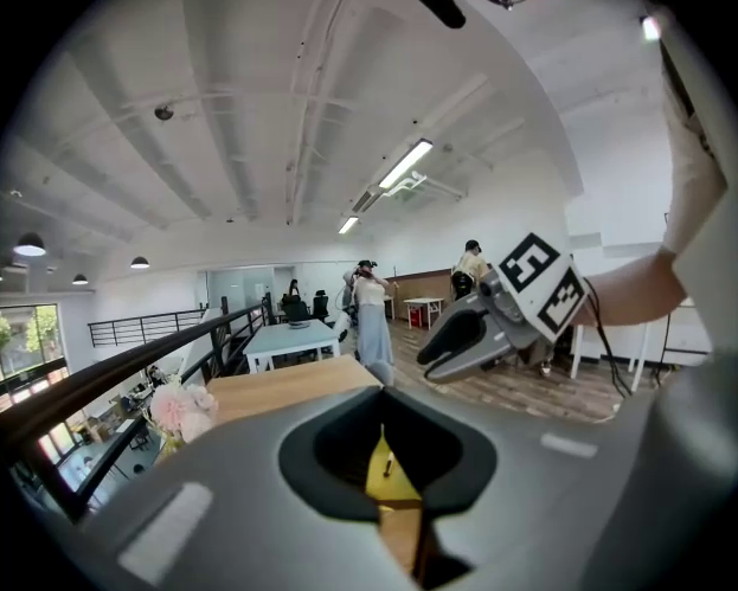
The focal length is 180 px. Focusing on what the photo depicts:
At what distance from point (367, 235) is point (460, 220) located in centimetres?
342.6

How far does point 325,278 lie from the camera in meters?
5.722

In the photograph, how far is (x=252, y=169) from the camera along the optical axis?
2720 mm

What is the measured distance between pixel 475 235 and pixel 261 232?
582.4cm

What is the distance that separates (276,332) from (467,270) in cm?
247.9

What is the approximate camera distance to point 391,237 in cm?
527.4

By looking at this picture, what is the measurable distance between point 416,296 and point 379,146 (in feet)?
11.591

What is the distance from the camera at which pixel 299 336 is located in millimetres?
1689

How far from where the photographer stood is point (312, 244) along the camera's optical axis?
5.572m

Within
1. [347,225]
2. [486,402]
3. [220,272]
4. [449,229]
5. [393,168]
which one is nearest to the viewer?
[486,402]

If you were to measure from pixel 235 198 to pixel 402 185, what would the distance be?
3.984 metres

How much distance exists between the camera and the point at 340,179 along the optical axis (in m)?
3.356

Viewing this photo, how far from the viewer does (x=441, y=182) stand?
103.39 inches

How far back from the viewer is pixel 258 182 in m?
3.185

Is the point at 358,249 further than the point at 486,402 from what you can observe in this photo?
Yes

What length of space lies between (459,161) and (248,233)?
583.5 centimetres

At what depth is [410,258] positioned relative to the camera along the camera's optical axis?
15.326 feet

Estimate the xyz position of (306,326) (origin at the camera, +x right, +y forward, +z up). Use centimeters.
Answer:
(-77.1, 211.4, -37.7)

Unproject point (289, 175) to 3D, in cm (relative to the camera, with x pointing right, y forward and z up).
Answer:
(-157.8, 299.8, 235.8)

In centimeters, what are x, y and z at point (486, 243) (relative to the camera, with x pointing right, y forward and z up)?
(210.6, 279.1, 95.2)

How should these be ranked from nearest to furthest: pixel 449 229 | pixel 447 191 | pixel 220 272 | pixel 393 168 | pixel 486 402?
pixel 486 402 < pixel 393 168 < pixel 447 191 < pixel 449 229 < pixel 220 272

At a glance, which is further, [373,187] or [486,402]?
[373,187]

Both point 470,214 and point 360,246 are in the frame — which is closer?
point 470,214
